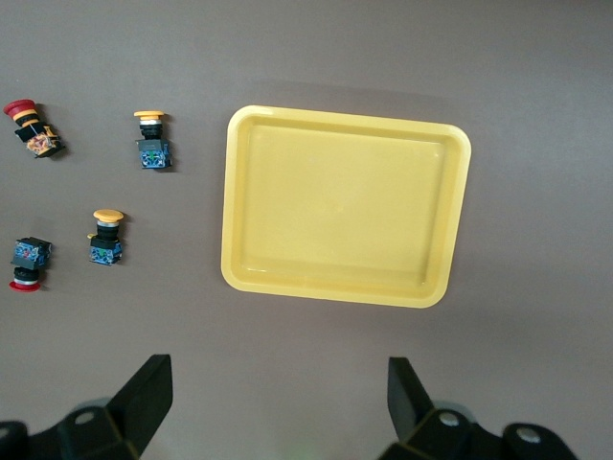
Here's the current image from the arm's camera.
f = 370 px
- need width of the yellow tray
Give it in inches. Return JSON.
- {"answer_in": 13.0}
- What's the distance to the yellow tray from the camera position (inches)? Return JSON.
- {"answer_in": 21.5}
